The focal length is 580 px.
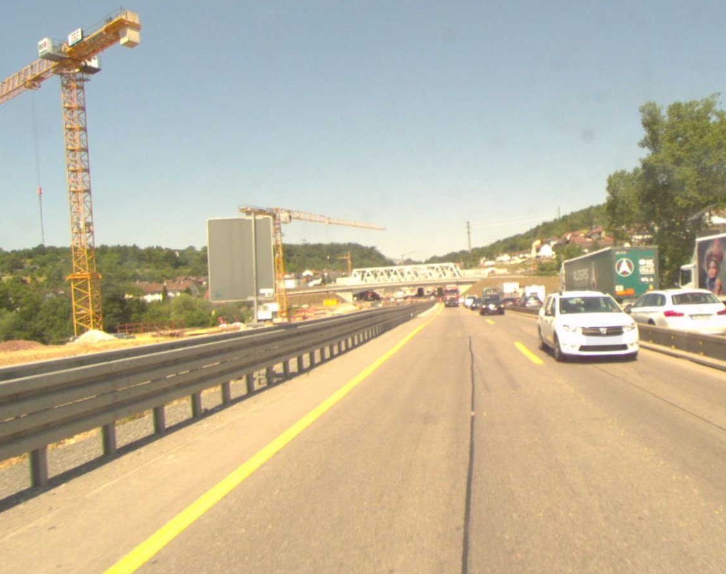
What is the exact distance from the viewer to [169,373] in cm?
800

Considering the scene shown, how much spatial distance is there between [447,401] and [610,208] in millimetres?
68132

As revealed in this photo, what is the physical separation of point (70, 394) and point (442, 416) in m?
4.28

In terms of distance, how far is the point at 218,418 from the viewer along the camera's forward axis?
9117 millimetres

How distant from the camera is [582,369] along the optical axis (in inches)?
448

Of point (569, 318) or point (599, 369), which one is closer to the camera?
point (599, 369)

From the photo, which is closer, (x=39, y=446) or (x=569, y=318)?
(x=39, y=446)

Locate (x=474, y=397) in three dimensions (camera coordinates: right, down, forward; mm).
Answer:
(1821, 1756, 9012)

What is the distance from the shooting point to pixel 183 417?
950 centimetres

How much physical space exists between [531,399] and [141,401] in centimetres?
525

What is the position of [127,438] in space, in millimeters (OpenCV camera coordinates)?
(-3015, 2016, 8387)

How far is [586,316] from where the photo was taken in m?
13.5

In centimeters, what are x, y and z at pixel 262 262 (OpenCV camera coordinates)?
(-179, -46, 1174)

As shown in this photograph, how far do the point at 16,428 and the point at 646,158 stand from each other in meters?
66.2

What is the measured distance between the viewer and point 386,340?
2194 cm

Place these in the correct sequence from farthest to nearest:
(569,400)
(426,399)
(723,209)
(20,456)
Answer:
1. (723,209)
2. (426,399)
3. (569,400)
4. (20,456)

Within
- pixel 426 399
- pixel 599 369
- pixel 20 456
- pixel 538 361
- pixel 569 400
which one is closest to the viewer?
pixel 20 456

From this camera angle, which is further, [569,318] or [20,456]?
[569,318]

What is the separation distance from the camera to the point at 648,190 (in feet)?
210

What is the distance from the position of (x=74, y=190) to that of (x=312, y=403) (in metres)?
75.5

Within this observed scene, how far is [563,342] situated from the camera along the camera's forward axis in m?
12.9

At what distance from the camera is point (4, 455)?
17.4 feet

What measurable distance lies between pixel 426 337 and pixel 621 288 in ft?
45.6
